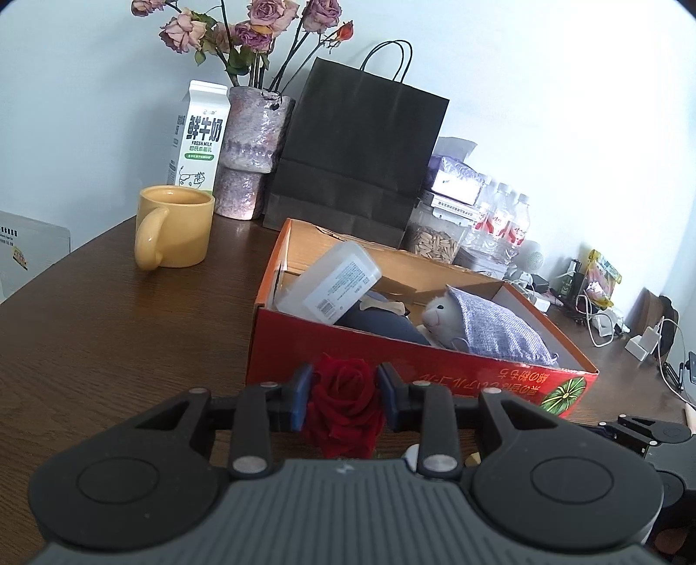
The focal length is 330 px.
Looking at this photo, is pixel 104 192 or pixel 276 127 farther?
pixel 104 192

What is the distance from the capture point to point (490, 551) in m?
0.034

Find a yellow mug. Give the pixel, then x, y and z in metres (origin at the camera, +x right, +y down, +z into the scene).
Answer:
(174, 233), at (-0.186, -0.062, 0.314)

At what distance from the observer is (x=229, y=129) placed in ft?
1.577

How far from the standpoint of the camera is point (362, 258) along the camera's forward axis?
255 mm

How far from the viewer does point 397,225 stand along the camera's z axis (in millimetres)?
585

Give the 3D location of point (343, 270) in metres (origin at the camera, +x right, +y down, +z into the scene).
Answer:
(-0.002, -0.015, 0.250)

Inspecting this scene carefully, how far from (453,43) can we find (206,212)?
2.057ft

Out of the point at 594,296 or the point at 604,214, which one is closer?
the point at 604,214

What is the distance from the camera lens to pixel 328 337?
194 mm

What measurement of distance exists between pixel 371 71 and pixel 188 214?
1.593ft

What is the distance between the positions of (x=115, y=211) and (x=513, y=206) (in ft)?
3.112

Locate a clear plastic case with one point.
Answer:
(331,285)

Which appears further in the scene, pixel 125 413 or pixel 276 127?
pixel 276 127

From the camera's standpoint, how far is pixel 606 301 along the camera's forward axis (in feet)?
2.574

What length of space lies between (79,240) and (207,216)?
0.617 m

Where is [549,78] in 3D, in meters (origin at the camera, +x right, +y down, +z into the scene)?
(0.506, -0.528, 0.558)

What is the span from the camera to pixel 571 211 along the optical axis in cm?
71.3

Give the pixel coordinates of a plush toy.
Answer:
[440, 315]

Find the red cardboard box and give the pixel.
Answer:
(435, 374)

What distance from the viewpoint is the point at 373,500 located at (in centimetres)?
4.8
